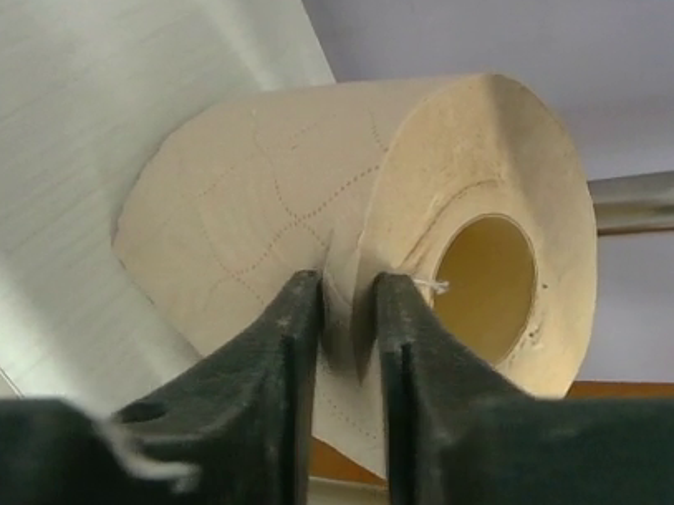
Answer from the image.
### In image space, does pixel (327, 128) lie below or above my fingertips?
above

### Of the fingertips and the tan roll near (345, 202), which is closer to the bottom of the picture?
the fingertips

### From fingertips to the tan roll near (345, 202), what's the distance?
1.9 cm

